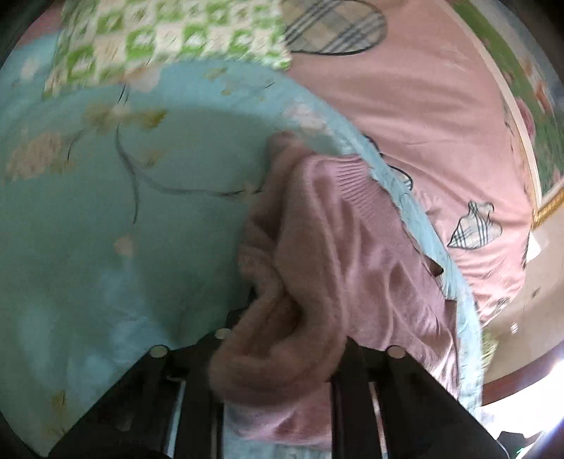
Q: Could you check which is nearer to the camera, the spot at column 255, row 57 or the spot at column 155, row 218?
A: spot at column 155, row 218
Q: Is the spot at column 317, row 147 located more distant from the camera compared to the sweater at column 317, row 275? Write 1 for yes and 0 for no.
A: 1
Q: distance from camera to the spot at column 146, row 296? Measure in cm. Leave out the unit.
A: 9.9
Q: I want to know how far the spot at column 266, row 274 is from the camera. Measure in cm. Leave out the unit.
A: 10.9
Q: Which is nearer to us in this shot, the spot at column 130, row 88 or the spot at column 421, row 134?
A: spot at column 130, row 88
